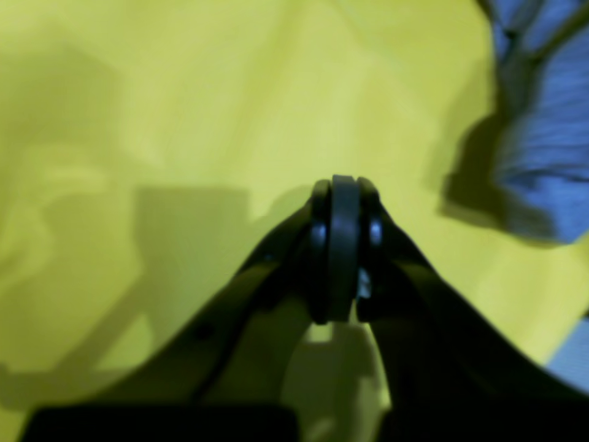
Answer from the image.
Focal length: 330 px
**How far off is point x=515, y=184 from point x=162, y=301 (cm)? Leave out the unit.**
14.7

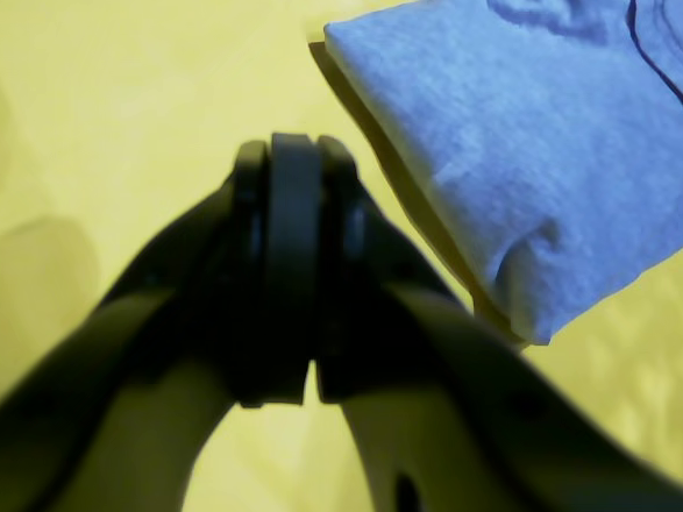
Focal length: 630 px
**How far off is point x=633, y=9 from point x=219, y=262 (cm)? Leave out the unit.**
37.9

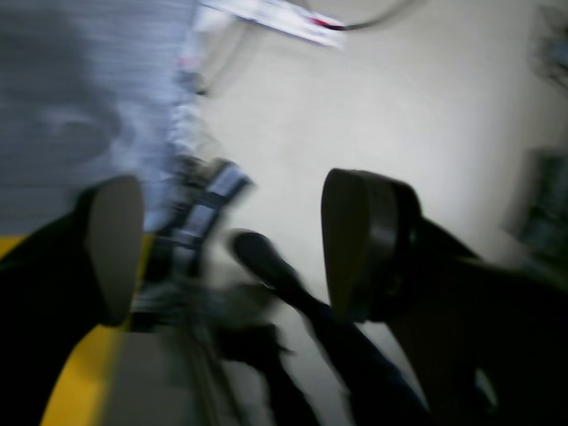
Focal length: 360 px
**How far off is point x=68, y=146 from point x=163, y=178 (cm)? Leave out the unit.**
5.7

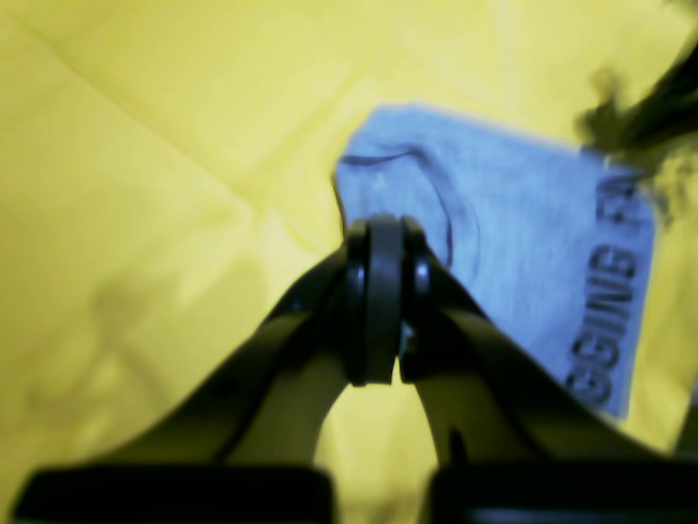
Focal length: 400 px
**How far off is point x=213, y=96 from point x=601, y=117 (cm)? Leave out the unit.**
38.0

